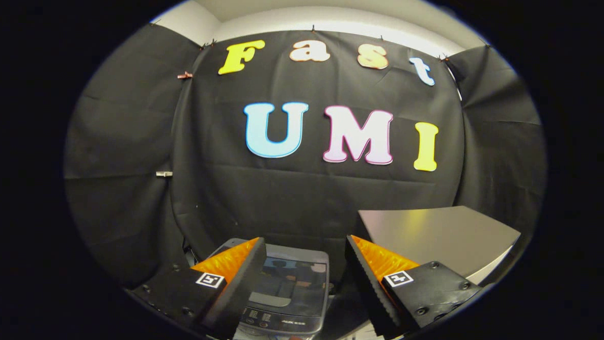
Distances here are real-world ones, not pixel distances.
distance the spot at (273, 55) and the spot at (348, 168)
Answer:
Roughly 34.7 inches.
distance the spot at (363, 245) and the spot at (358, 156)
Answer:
Roughly 28.5 inches.
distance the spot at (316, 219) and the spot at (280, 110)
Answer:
Roughly 26.0 inches.
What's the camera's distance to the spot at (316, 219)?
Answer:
Roughly 32.1 inches.
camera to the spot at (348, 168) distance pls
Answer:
Roughly 31.4 inches.
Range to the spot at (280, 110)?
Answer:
Roughly 31.3 inches.
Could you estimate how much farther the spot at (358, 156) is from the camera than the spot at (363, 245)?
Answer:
Roughly 26.4 inches.
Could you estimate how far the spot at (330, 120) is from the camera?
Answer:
Roughly 31.0 inches.
